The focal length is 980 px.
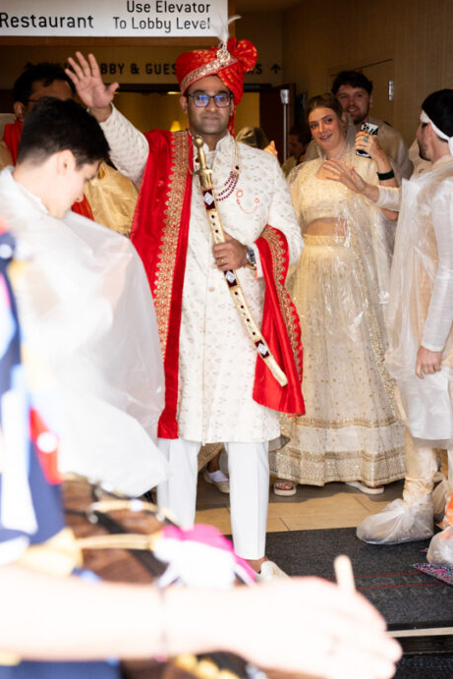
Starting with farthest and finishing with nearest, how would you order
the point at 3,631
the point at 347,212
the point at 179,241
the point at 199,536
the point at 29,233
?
the point at 347,212, the point at 179,241, the point at 29,233, the point at 199,536, the point at 3,631

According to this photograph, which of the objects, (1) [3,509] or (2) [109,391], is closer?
(1) [3,509]

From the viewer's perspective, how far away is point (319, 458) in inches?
177

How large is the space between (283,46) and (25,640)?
924 cm

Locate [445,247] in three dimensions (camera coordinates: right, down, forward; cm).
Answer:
(77, -32, 344)

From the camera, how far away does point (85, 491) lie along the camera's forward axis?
1.07 metres

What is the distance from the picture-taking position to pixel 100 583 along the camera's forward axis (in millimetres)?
742

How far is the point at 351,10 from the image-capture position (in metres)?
7.23

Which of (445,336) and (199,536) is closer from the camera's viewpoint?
(199,536)

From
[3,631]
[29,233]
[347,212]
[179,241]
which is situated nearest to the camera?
[3,631]

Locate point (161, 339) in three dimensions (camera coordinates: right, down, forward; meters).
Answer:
(-0.22, 0.00, 3.26)

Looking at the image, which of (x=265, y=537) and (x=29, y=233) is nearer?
(x=29, y=233)

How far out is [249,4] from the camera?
860 centimetres

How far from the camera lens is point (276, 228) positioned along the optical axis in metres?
3.40

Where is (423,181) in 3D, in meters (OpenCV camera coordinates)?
(0.71, -0.57, 3.55)

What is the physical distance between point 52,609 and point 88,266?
1.33 m

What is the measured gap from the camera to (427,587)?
339cm

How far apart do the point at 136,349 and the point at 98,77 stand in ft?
3.31

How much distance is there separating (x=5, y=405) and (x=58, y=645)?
0.18 m

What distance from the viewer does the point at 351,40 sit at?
728cm

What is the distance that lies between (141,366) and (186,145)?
1.23 m

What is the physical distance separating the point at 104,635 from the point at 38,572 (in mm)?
67

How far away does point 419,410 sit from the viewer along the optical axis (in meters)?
3.68
